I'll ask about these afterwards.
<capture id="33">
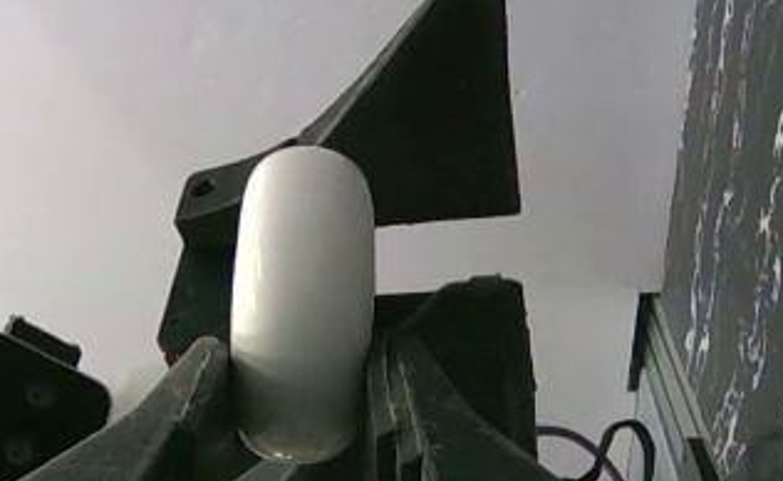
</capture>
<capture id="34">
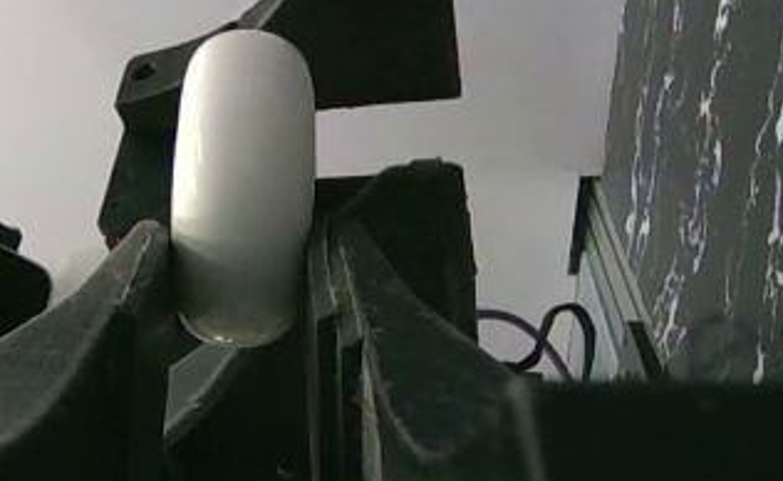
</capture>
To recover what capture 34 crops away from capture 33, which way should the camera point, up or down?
Up
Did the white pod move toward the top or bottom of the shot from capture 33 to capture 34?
Top
